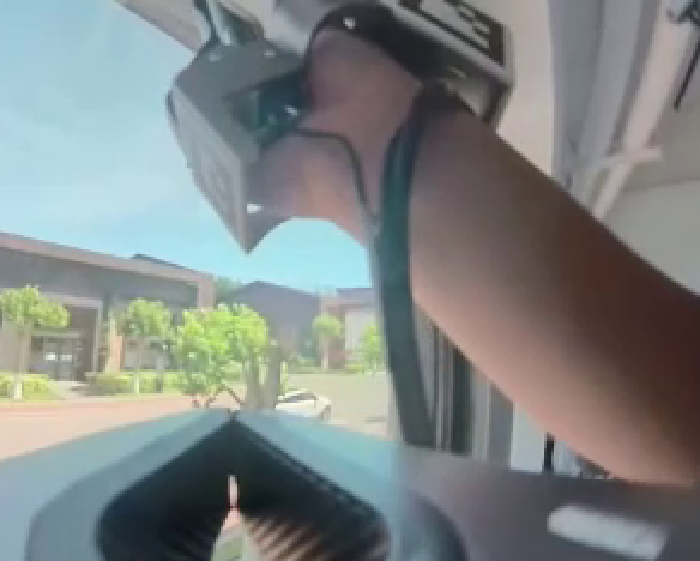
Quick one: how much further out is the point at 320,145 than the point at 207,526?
About 0.049 m
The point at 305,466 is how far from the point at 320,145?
About 0.111 m
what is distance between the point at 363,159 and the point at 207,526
About 0.135 m
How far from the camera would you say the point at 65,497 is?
About 0.050 m
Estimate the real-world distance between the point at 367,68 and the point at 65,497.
About 0.164 m
